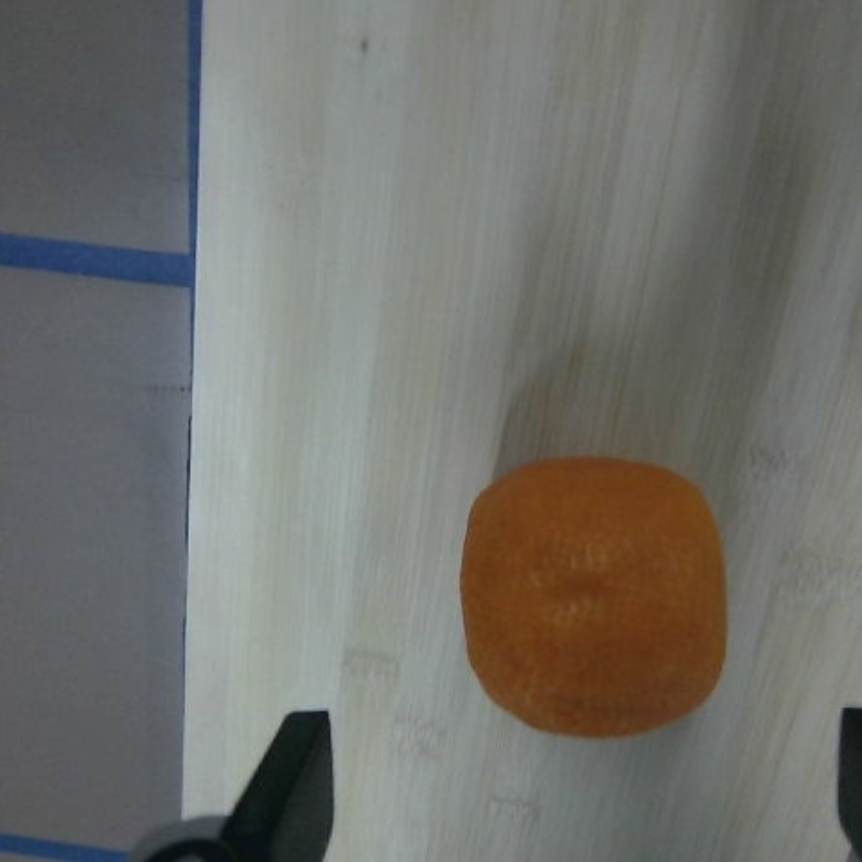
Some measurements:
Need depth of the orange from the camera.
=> about 7.7 inches
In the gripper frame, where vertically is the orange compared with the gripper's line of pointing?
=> up by 0.5 inches
